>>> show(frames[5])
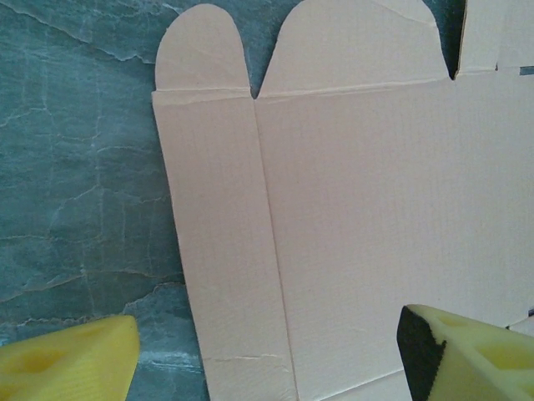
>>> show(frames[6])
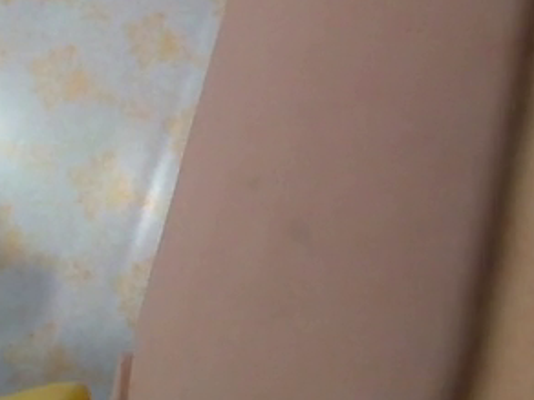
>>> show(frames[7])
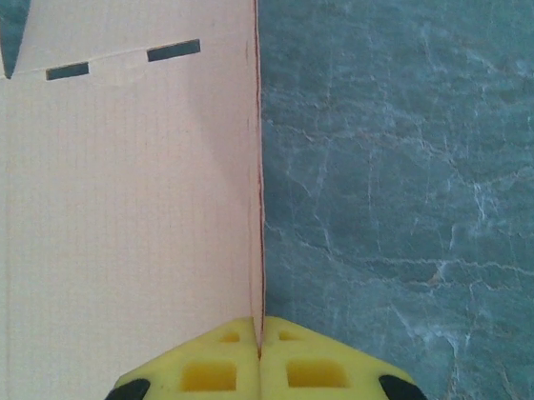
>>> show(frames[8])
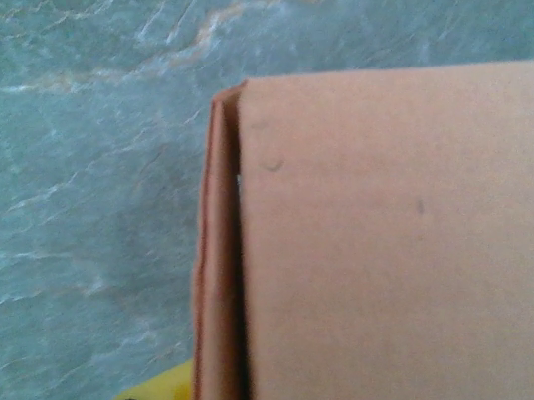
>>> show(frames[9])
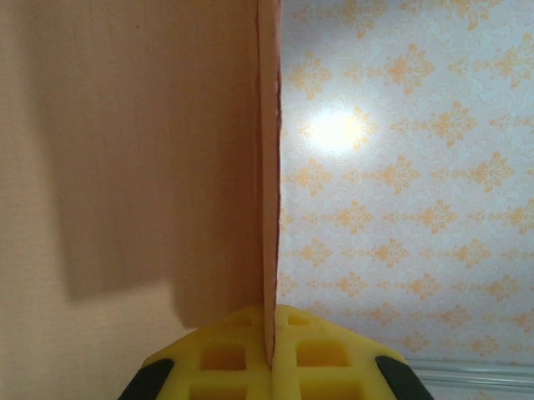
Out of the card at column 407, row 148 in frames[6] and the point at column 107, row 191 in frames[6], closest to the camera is the card at column 407, row 148 in frames[6].
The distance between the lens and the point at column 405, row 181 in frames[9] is 472 millimeters.
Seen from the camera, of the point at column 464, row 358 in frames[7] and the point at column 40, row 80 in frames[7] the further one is the point at column 464, row 358 in frames[7].
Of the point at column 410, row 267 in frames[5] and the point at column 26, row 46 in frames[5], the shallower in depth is the point at column 26, row 46 in frames[5].
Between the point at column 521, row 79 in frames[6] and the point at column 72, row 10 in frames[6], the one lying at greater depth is the point at column 72, row 10 in frames[6].
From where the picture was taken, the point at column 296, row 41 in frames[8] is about 211 millimeters away.
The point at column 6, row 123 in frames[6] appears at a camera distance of 569 millimeters.
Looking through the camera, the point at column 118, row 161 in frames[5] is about 118 millimeters away.
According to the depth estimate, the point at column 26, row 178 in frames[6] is 571 millimeters from the camera.
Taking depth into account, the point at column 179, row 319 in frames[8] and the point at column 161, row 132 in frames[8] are 100 millimeters apart.
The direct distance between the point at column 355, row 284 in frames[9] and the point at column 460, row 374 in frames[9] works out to 285 millimeters.
